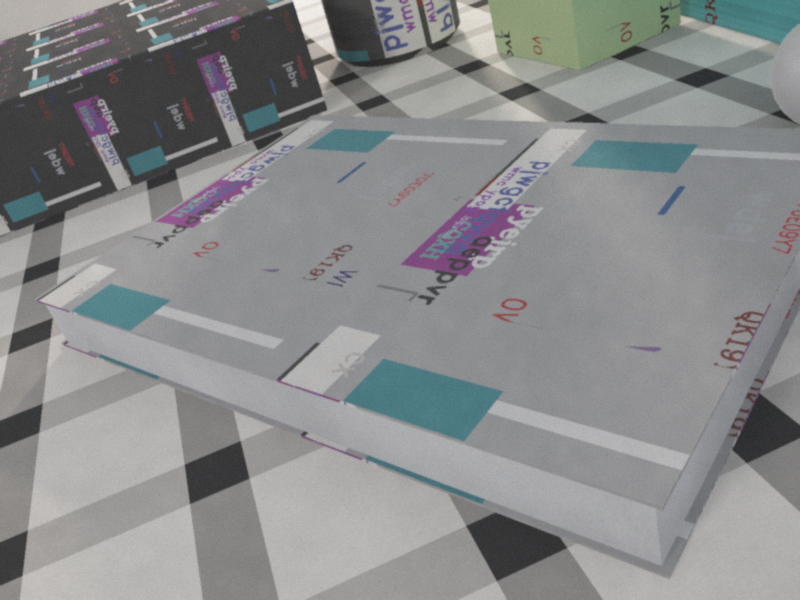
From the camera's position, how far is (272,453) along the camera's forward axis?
204 millimetres

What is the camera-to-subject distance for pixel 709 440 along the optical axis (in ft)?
0.525

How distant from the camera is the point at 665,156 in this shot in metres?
0.241

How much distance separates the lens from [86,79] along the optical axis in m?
0.371

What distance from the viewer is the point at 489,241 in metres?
0.225

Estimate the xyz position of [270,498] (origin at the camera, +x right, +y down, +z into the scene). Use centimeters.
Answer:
(-3.2, 4.9, 19.1)

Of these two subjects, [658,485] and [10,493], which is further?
[10,493]

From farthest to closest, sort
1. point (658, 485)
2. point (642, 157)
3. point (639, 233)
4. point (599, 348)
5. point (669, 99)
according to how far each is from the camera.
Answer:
point (669, 99)
point (642, 157)
point (639, 233)
point (599, 348)
point (658, 485)

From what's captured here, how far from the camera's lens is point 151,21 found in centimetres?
44.1

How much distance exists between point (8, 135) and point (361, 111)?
171 millimetres

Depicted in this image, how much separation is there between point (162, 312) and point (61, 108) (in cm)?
18.7

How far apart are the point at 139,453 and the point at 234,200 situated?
0.114 meters

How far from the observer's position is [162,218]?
11.86 inches

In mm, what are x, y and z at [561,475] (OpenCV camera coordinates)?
(31, 33, 148)

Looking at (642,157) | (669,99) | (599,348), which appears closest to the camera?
(599,348)

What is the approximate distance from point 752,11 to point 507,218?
204mm

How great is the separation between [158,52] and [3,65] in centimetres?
12.7

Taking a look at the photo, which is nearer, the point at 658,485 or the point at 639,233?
the point at 658,485

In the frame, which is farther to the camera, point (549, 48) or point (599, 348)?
point (549, 48)

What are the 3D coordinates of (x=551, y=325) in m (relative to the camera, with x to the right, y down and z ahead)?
(0.036, 0.006, 0.186)

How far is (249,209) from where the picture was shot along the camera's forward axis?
0.287 m

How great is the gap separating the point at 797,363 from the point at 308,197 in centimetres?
16.9

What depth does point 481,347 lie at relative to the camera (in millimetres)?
185
